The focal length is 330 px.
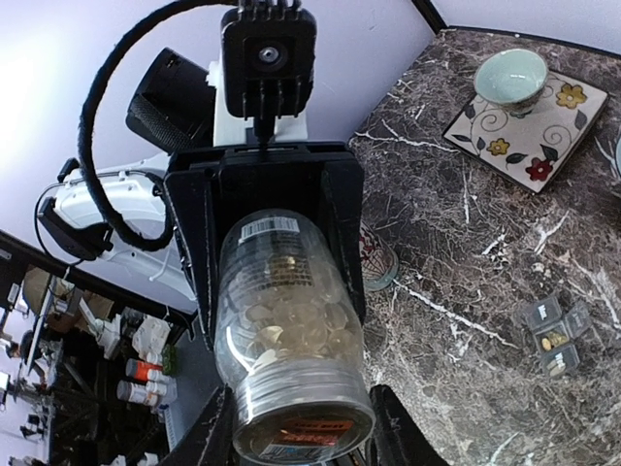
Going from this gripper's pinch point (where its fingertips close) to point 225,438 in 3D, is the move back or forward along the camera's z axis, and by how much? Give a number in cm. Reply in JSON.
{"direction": "back", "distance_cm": 2.9}

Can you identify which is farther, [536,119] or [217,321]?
[536,119]

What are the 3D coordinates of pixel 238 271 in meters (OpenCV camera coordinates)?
(-0.022, 0.013, 0.114)

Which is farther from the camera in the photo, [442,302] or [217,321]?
[442,302]

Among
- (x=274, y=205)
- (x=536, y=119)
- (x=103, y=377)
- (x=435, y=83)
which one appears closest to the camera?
(x=274, y=205)

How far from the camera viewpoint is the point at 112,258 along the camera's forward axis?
436mm

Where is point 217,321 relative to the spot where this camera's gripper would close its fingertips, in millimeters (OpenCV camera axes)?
(-28, -23, 10)

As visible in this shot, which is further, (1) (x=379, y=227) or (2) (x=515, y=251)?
(1) (x=379, y=227)

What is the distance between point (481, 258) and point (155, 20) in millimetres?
423

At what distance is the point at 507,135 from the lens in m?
0.413

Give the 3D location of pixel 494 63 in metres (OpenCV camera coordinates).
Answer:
(0.299, -0.263, 0.408)

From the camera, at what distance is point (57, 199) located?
0.326m

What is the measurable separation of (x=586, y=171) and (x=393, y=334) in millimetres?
346

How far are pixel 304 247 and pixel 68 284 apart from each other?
95.2cm

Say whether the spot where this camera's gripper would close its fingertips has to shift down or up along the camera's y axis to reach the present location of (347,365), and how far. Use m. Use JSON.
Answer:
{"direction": "up", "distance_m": 0.018}

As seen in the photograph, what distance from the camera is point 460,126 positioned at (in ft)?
1.572

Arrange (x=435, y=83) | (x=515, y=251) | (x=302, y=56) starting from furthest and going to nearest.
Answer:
(x=435, y=83)
(x=515, y=251)
(x=302, y=56)

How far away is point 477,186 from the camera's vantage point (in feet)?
1.422

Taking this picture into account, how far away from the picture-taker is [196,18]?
1.675 ft

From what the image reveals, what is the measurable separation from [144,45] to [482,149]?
0.605 metres

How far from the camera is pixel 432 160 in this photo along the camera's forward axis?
1.692 feet

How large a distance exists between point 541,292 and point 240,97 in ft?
1.230

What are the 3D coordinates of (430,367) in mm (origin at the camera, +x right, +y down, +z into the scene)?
(162, 168, 374)

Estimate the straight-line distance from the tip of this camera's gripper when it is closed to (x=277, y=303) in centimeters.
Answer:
3.2

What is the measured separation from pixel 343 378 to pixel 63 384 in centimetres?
402.2

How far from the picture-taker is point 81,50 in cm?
45.3

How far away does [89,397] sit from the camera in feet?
8.349
